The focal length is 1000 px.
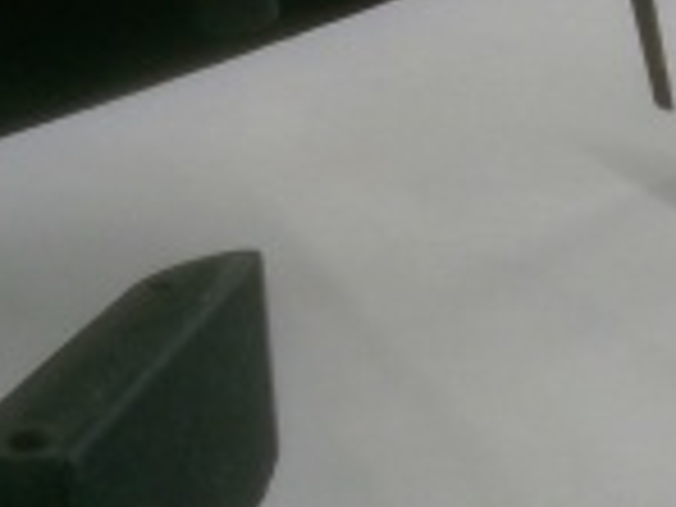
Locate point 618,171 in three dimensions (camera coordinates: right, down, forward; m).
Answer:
(0.115, -0.034, 0.395)

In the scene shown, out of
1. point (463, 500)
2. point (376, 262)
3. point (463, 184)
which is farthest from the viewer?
point (463, 184)

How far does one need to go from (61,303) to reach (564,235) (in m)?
0.199

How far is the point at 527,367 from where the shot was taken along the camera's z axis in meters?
0.312

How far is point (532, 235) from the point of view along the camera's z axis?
374 mm

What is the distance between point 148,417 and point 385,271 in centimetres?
30.5

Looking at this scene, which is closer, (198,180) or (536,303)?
(536,303)

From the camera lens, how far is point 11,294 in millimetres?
437

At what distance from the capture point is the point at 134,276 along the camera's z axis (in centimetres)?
42.1

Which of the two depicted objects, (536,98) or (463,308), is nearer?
(463,308)

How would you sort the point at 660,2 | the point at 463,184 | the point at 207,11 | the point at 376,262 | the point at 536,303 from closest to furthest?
the point at 207,11, the point at 536,303, the point at 376,262, the point at 463,184, the point at 660,2

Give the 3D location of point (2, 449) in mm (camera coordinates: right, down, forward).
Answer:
(-20, 12, 68)

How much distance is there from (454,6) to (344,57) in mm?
81

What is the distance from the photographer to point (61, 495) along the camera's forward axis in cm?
6.7

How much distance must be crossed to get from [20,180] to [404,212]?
21.3 centimetres

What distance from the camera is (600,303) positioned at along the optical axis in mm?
328

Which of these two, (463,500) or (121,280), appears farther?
(121,280)

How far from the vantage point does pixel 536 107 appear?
462mm

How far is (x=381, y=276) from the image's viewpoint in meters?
0.377

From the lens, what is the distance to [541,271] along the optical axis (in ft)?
1.154

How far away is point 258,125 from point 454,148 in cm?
11.6

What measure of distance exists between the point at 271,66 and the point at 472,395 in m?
0.318

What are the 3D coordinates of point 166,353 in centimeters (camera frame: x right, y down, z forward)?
(-1.2, 0.8, 7.9)
